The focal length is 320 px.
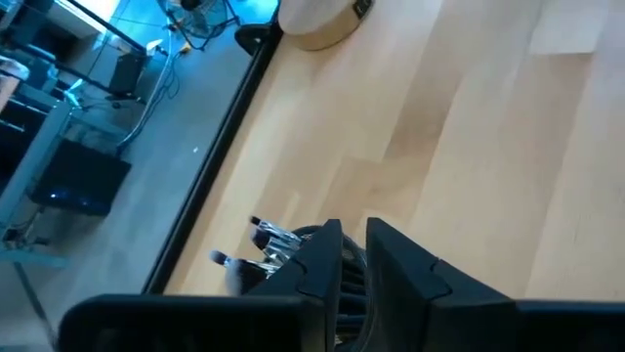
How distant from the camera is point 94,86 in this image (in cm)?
309.3

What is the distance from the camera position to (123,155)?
9.699 feet

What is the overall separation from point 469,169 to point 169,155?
2.558m

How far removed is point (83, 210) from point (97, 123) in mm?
812

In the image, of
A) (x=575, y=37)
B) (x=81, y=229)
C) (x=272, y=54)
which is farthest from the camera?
(x=81, y=229)

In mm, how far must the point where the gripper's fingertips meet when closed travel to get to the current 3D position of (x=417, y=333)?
54

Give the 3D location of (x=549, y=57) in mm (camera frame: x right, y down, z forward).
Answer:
(199, -104, 267)

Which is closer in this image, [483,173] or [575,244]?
[575,244]

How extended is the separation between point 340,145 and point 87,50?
4279 mm

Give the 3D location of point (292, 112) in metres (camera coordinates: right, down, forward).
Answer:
(-0.030, -0.088, 0.421)

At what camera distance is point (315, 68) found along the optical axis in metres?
0.426

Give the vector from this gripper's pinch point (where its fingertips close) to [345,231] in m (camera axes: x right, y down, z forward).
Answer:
(0.020, 0.033, 0.206)

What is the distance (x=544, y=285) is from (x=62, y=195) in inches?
123.28

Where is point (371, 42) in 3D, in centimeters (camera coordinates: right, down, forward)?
(6.9, -16.7, 38.7)

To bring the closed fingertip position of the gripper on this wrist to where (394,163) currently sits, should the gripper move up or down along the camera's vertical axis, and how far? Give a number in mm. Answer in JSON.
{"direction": "up", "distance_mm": 34}

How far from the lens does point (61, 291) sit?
2689mm

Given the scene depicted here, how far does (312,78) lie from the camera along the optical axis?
0.424 m

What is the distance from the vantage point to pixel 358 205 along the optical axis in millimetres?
316

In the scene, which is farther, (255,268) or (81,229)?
(81,229)

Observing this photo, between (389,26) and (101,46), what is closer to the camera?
(389,26)

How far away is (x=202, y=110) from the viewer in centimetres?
244.7

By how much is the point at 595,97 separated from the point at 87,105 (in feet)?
13.179

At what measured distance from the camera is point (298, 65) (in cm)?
45.2

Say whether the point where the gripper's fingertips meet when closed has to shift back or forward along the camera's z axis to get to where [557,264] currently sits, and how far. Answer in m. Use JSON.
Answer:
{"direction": "forward", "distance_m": 0.106}

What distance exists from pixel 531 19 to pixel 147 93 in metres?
3.482

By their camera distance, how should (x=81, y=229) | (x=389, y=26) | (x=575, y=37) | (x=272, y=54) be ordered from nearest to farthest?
(x=575, y=37), (x=389, y=26), (x=272, y=54), (x=81, y=229)

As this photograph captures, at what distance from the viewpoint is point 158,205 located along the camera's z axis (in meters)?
2.310
